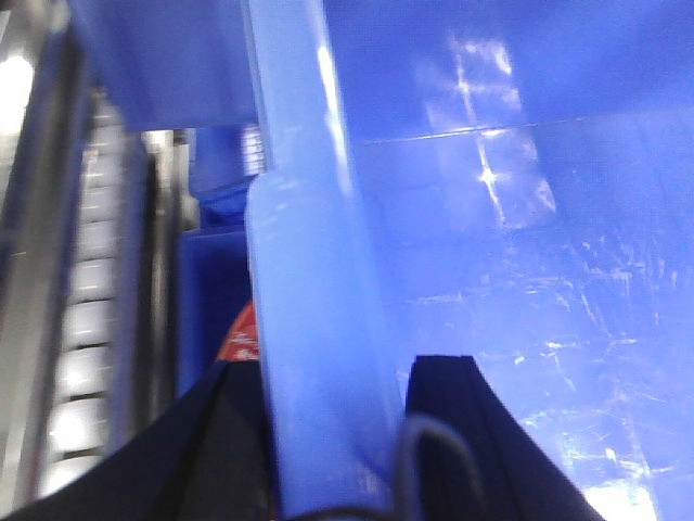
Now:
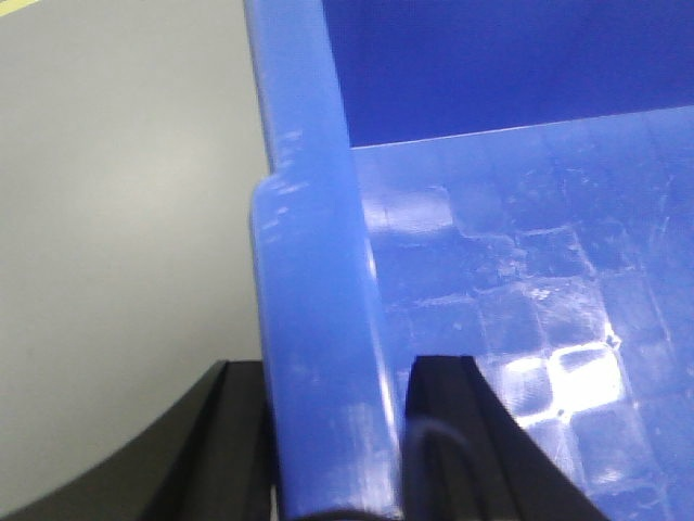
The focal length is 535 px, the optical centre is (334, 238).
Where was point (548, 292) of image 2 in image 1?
[539, 291]
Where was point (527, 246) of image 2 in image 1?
[519, 246]
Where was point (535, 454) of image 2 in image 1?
on the gripper
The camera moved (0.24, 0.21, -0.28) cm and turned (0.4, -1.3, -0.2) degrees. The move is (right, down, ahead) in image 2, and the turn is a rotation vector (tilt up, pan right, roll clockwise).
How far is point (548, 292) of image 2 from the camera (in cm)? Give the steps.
In image 1: (539, 291)
Lens distortion: small
With the camera's turn undone = (539, 291) rotated by (-0.4, 1.3, 0.2) degrees = (553, 296)
Parallax in x = 553 - 548 = 5 px, too small to triangulate
Depth by eye ≈ 27.2 cm
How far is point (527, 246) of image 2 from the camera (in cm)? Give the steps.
In image 1: (519, 246)
Lens distortion: small
With the camera's turn undone = (519, 246) rotated by (-0.4, 1.3, 0.2) degrees = (533, 250)
Parallax in x = 533 - 527 = 6 px, too small to triangulate
Depth by eye ≈ 28.0 cm
